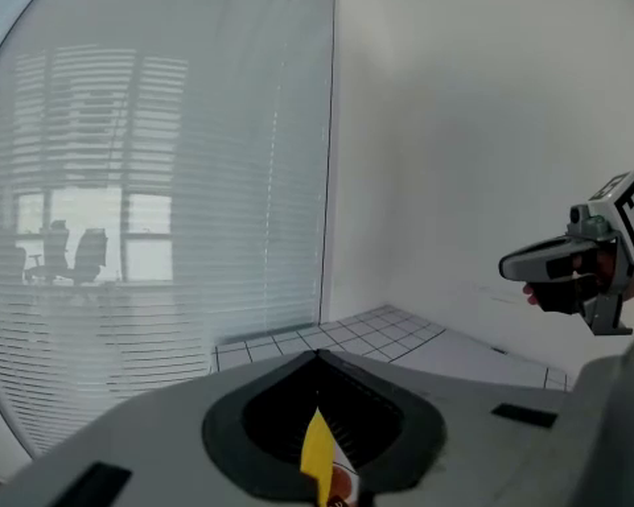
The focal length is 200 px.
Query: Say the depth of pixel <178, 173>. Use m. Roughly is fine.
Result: around 0.34 m
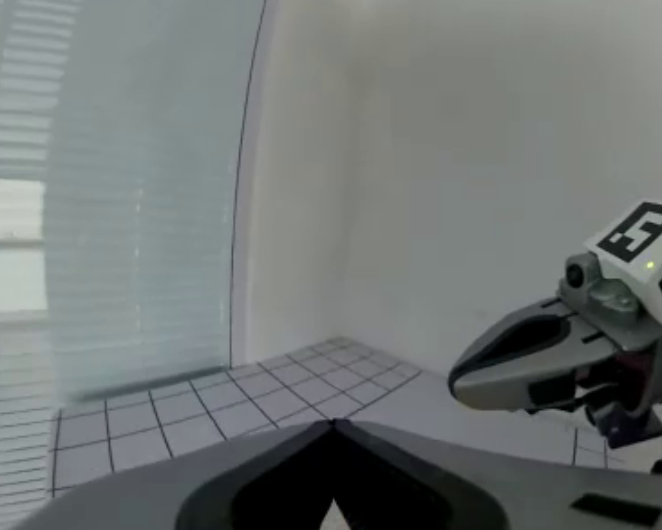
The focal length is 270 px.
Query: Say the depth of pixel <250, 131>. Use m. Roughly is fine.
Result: around 0.46 m
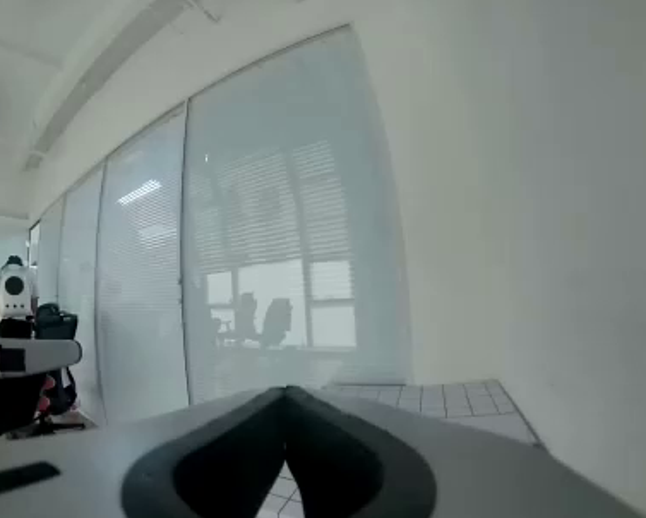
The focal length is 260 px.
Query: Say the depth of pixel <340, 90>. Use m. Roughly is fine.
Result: around 1.01 m
